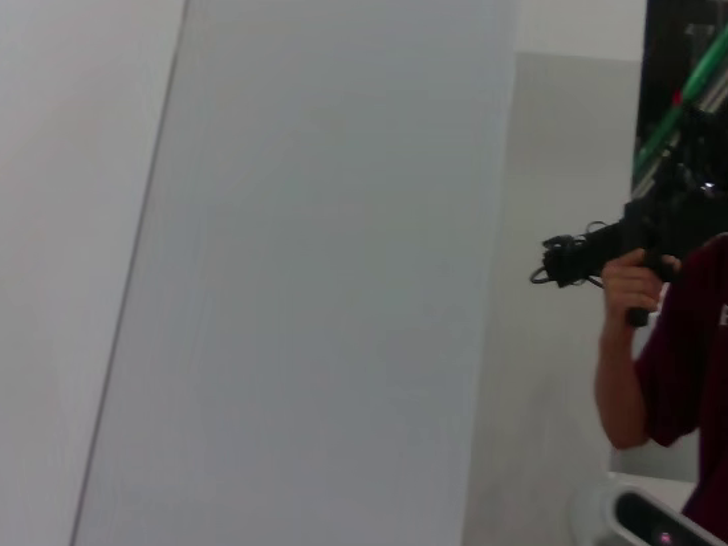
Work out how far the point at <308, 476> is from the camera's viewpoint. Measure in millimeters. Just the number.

809

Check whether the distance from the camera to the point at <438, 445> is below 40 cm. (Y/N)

N.

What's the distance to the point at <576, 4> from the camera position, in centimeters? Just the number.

178.9

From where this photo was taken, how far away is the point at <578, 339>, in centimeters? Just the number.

169.1

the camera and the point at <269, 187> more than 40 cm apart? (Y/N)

Y.

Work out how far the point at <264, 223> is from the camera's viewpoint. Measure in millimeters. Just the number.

850

